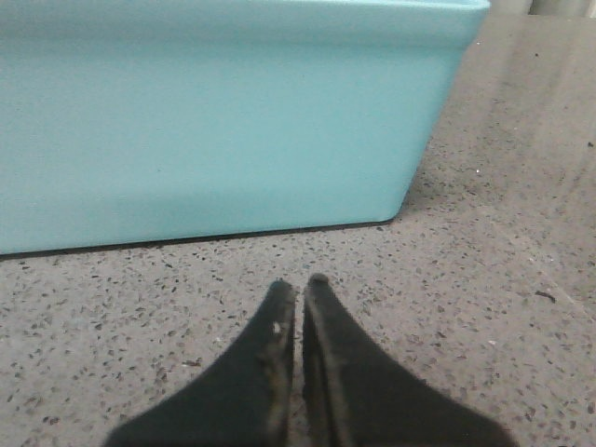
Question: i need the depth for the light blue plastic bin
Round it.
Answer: Approx. 0.15 m

